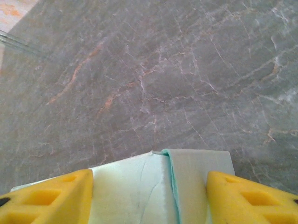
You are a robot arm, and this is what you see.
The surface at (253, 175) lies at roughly 5.5 in from the camera.
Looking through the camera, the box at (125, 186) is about 3.4 in away.
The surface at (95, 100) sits 10.8 in from the camera.
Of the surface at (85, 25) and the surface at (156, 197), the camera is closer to the surface at (156, 197).
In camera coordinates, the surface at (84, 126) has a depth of 10.9 in.
